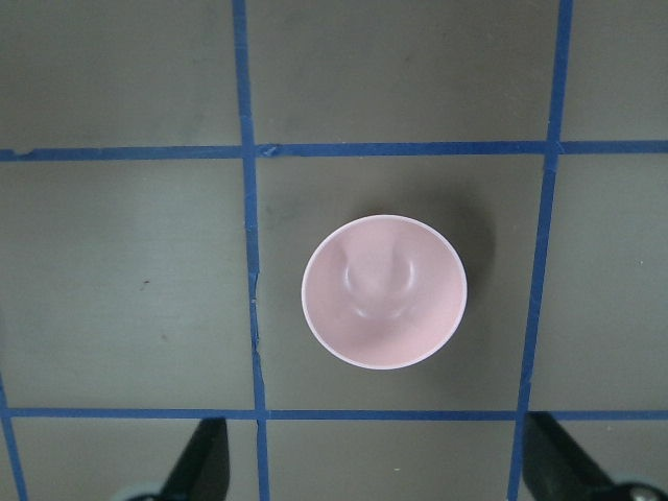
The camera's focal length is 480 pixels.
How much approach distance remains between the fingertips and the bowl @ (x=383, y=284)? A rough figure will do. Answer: 241 mm from the fingertips.
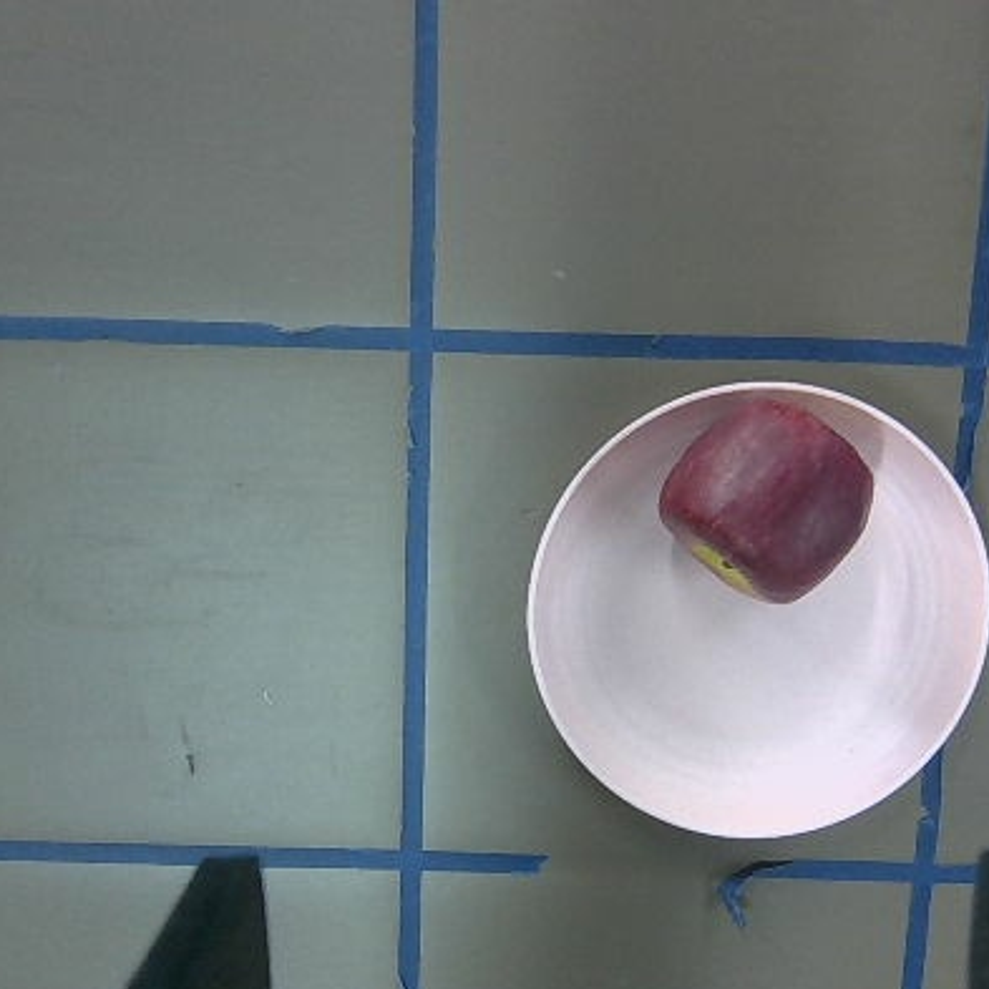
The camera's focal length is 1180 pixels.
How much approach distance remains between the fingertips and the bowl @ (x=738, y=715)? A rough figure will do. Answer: 357 mm from the fingertips.
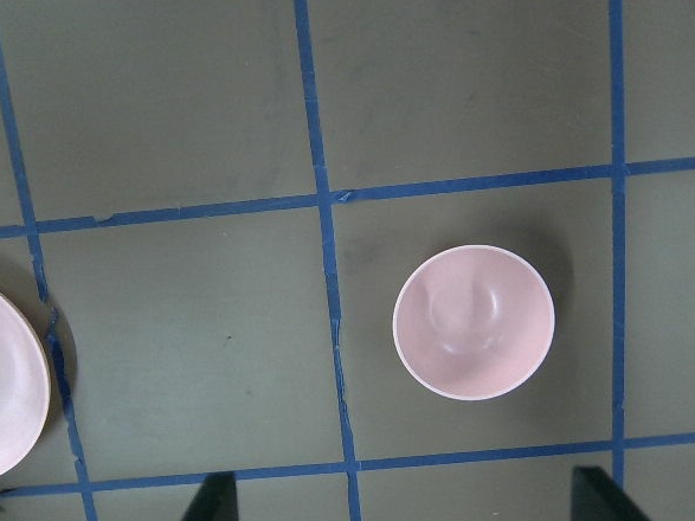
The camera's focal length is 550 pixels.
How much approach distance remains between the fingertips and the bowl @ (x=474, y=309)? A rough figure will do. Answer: 295 mm from the fingertips.
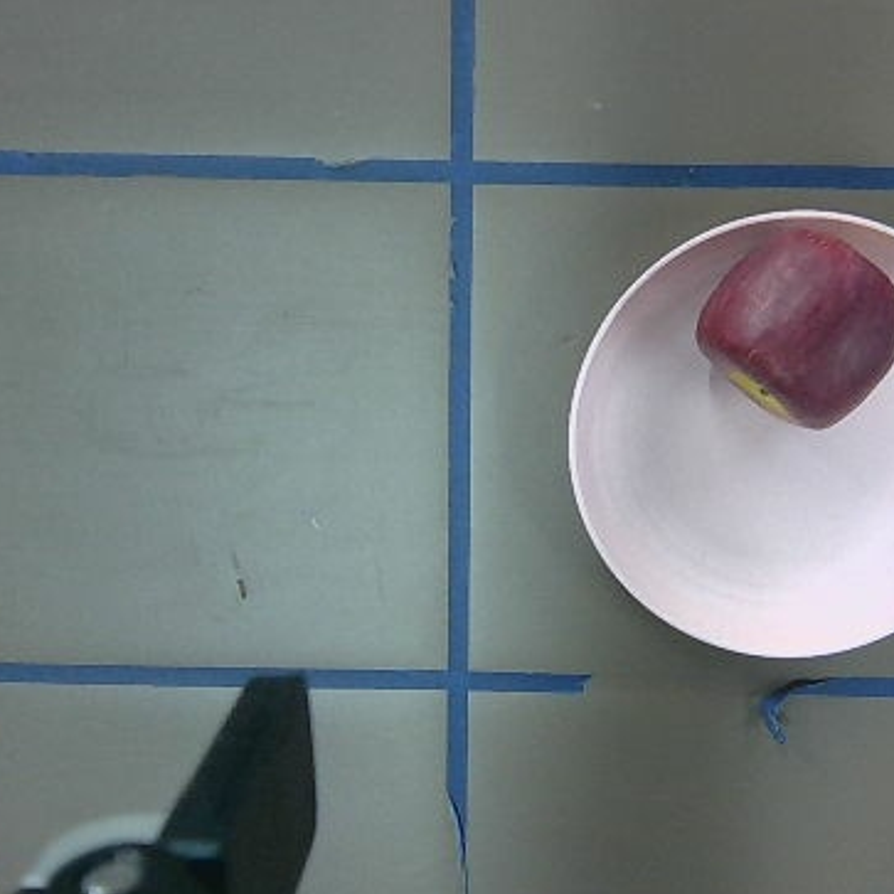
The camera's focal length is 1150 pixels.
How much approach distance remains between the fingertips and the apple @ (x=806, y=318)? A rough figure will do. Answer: 290 mm from the fingertips.
